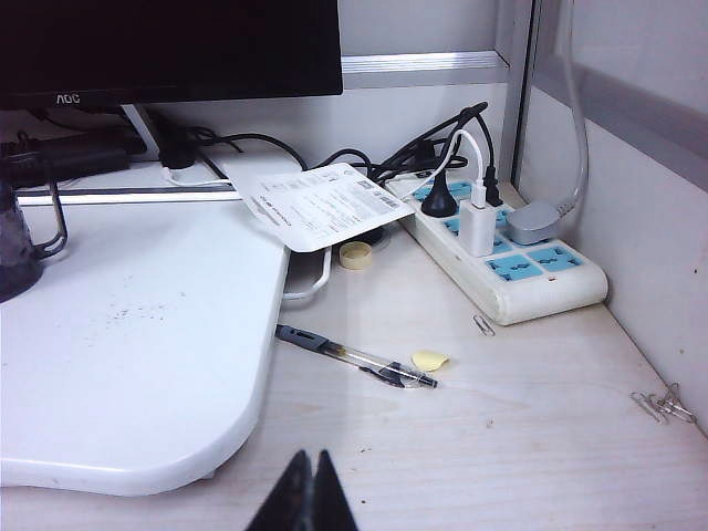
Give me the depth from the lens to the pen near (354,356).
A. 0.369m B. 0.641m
A.
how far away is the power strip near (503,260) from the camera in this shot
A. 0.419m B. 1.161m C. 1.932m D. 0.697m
A.
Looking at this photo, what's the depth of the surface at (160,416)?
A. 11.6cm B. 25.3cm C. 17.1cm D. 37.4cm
B.
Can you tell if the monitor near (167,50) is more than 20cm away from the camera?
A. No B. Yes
B.
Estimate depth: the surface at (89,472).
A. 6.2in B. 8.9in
B.
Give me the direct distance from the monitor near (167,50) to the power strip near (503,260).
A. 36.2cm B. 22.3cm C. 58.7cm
A.
